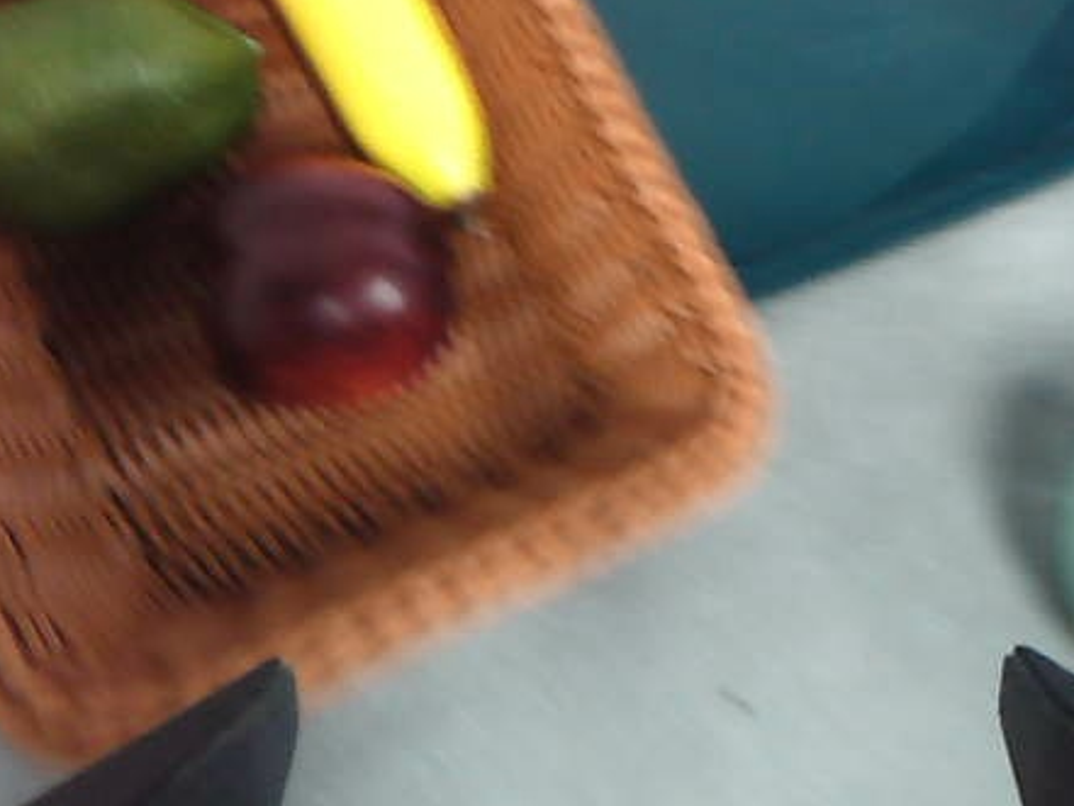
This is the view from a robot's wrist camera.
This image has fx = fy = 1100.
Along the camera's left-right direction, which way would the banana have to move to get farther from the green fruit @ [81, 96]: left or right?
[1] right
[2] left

1

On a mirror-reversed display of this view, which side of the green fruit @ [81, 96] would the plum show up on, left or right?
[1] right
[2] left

2

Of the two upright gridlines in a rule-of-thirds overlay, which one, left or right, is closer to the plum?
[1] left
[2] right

1

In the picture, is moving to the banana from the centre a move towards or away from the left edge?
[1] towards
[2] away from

1

